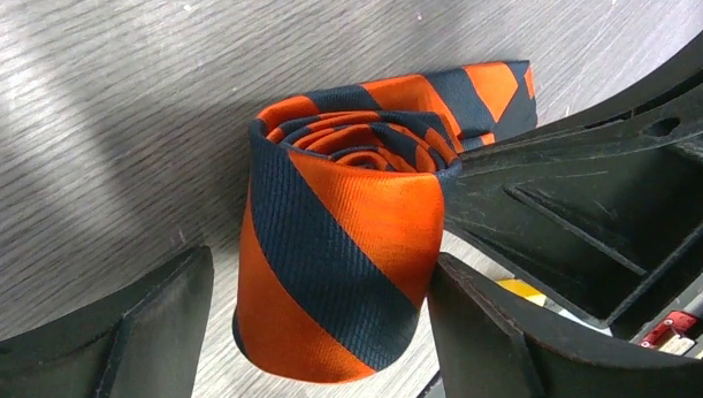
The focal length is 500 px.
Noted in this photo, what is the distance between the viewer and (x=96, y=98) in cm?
11.3

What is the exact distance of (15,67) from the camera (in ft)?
0.33

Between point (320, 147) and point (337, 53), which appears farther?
point (337, 53)

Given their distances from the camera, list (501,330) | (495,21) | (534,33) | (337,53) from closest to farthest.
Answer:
(501,330) → (337,53) → (495,21) → (534,33)

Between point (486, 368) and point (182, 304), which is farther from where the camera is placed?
point (182, 304)

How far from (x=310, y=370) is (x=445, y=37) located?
0.15 metres

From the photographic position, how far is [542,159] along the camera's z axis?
0.16 m

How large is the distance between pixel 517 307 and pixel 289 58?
9.9 centimetres

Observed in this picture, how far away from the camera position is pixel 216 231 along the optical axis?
152 mm

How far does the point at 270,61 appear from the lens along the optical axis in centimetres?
14.7

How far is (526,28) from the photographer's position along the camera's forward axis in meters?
0.26

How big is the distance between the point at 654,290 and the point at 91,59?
0.552 feet

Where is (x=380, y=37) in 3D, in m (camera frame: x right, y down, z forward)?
(0.010, -0.058, 0.179)

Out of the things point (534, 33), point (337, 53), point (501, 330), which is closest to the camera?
point (501, 330)

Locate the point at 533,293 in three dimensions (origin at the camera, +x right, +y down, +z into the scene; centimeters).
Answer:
(11.7, 6.1, 32.7)

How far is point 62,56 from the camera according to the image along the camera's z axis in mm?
105

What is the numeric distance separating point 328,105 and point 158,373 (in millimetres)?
98

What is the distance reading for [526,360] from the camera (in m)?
0.08

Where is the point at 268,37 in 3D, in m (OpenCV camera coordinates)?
(-0.024, -0.047, 0.144)

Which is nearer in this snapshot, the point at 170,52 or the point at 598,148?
the point at 170,52

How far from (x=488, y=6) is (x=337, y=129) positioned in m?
0.12

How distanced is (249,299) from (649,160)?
4.88 inches

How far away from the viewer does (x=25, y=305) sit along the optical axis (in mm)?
115
